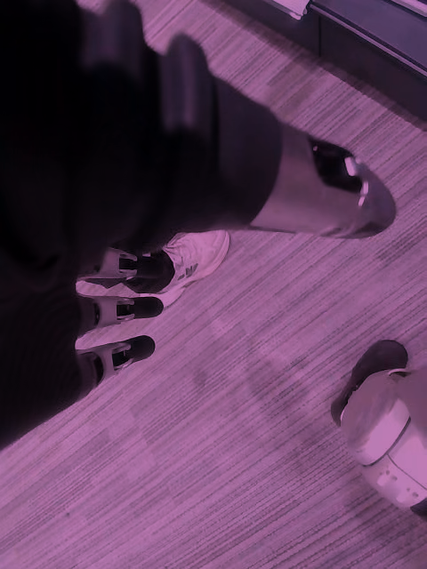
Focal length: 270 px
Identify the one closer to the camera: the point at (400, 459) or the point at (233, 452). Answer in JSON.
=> {"result": "point at (400, 459)"}
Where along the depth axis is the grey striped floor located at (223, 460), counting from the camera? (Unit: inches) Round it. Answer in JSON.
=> {"result_in": 23}
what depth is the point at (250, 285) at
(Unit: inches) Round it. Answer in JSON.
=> {"result_in": 25}
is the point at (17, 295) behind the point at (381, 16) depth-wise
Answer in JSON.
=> {"result": false}
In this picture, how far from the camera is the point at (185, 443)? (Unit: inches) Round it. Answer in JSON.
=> {"result_in": 24}
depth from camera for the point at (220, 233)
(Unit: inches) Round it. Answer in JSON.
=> {"result_in": 27}
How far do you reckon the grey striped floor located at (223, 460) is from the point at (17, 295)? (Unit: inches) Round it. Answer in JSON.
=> {"result_in": 25}
